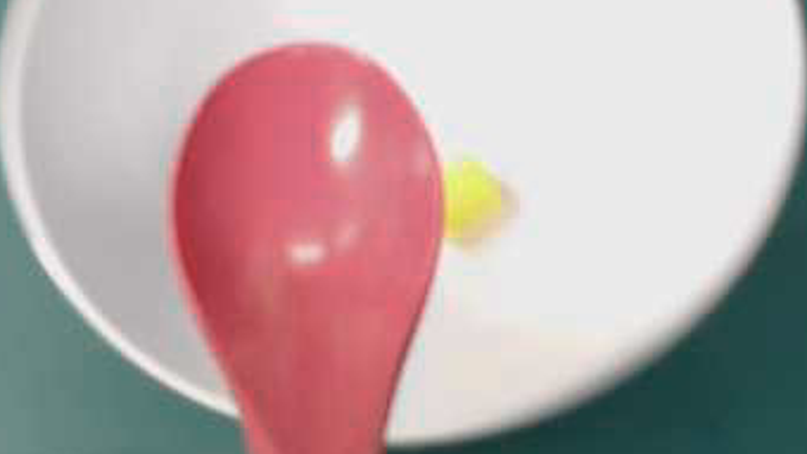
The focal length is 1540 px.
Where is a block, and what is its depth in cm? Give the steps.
Location: (478, 200)
Edge pixels: (474, 159), (477, 238)
Span in pixels = sqrt((477 - 474)^2 + (238 - 159)^2) = 79 px
Physical span ≈ 1.8 cm
Depth = focal length * physical span / span in pixels = 1540 * 1.8 / 79 = 35.1 cm
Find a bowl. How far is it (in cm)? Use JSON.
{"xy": [634, 74], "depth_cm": 33.8}
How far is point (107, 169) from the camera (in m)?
0.327
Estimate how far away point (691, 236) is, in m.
0.299
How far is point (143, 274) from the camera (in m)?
0.313
